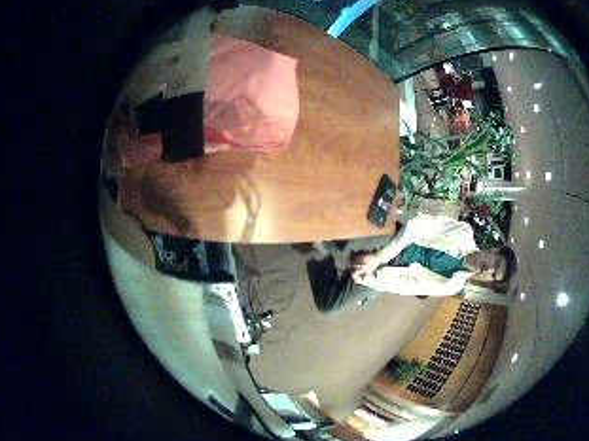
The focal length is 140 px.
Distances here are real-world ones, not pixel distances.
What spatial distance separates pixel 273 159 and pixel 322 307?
2.384 ft

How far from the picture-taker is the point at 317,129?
0.271 m

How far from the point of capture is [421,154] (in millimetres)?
504

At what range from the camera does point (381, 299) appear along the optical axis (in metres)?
1.601

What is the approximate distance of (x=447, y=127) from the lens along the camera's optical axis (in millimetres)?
1729

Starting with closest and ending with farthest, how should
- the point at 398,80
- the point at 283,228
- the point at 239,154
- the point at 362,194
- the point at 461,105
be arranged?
the point at 239,154 < the point at 283,228 < the point at 362,194 < the point at 398,80 < the point at 461,105

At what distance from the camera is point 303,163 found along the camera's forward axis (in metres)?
0.279

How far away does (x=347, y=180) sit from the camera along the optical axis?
315mm

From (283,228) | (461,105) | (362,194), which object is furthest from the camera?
(461,105)

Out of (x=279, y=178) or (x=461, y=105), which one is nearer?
(x=279, y=178)

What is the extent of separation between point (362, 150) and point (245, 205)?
1.011 feet

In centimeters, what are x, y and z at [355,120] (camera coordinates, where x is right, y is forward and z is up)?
(14.0, 29.0, 26.4)

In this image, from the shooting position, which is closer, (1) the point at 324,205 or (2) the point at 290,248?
(1) the point at 324,205

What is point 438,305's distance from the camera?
268.6 cm

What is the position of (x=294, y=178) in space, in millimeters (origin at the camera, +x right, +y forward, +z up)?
(-3, 280, 80)

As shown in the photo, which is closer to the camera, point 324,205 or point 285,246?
point 324,205

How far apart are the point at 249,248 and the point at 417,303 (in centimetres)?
343.4

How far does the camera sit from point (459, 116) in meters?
1.317

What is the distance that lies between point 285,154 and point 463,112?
5085 mm

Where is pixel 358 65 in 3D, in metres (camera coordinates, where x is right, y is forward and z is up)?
(0.147, 0.252, 0.491)

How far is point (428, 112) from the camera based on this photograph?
1.349 meters

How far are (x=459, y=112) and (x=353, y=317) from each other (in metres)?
5.442

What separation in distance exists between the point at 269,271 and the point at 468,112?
5447mm
